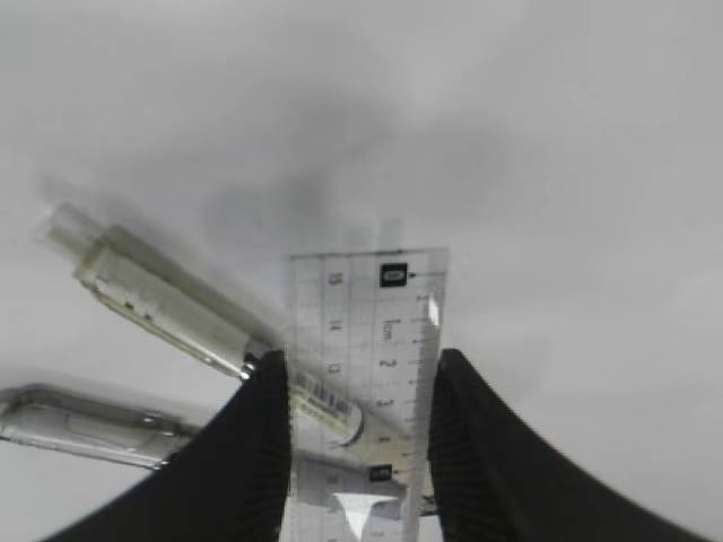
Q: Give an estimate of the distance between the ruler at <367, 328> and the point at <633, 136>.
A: 7.0 centimeters
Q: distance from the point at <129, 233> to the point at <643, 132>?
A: 11.6 centimeters
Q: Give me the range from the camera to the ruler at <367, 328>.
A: 11.1 centimeters
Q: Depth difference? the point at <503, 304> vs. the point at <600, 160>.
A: 2.2 centimeters
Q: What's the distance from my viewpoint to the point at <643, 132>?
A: 12.0 centimeters
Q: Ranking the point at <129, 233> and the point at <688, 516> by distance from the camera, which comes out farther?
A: the point at <688, 516>
